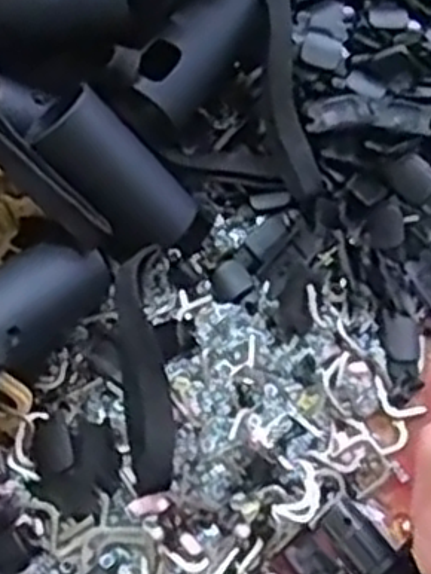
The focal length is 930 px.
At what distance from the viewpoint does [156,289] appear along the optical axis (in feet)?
1.146

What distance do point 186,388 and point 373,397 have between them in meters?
0.068

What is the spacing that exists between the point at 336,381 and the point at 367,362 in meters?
0.015

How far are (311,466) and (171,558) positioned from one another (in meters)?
0.057

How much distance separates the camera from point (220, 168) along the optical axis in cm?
35.3

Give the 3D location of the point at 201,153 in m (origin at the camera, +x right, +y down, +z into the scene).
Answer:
(-0.005, -0.051, 0.353)

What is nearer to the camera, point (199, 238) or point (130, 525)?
point (130, 525)

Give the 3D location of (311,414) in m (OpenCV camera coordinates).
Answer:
(0.034, 0.044, 0.331)

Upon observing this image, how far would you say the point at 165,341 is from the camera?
1.082ft

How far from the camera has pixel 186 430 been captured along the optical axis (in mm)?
322

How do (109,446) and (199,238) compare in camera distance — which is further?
(199,238)

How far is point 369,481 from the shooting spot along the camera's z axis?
0.331 metres

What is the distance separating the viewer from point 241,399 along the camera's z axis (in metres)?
0.329

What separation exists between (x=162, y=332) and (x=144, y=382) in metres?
0.029

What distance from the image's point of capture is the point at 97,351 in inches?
13.12

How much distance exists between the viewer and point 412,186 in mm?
353

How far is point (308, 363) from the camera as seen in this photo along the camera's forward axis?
0.335 meters

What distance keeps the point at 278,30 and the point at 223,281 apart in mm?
95

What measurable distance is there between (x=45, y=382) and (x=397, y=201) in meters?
0.148

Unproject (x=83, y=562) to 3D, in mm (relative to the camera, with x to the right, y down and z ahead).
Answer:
(-44, 91, 315)
